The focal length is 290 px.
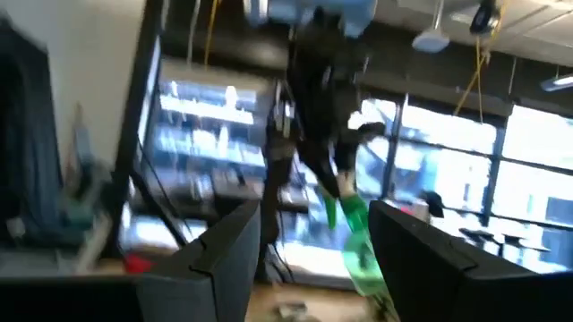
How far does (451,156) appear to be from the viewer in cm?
406.7

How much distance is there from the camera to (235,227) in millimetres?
80

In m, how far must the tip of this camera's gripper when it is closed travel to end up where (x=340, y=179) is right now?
0.292

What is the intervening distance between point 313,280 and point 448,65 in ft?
12.704

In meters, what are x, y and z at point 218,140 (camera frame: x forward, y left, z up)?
(3.631, 0.940, 0.251)

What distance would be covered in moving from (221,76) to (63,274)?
127.56 inches

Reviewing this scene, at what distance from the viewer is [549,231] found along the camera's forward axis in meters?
4.284

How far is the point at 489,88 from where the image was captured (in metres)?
3.869

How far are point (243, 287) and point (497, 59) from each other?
4835mm

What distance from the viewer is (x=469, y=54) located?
3.748 m

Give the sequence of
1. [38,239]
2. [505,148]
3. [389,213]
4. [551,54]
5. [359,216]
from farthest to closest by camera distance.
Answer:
1. [505,148]
2. [551,54]
3. [38,239]
4. [359,216]
5. [389,213]

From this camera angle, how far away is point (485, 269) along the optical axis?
58mm

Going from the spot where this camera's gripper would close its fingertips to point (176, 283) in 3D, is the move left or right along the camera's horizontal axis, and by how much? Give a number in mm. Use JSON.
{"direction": "left", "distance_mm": 28}

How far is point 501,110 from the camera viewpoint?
12.935 ft

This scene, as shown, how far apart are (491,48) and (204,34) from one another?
3612mm

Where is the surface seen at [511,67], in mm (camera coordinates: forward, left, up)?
(3862, -2950, 1262)

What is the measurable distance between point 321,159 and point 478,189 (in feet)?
15.201

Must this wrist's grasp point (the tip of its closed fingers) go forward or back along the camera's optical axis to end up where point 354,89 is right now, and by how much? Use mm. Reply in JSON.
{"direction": "forward", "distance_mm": 269}

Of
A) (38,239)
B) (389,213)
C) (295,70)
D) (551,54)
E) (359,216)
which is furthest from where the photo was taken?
(551,54)

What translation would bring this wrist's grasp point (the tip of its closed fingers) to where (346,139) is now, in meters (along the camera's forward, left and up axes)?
(0.296, -0.063, 0.049)

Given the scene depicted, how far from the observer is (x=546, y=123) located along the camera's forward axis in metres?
4.154

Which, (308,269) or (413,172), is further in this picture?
(413,172)

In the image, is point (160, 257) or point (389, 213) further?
point (160, 257)

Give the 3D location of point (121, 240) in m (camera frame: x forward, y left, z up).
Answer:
(0.710, 0.425, -0.196)

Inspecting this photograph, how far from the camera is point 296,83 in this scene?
41.5 centimetres

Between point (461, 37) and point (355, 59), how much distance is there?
3925 mm

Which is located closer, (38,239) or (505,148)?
(38,239)
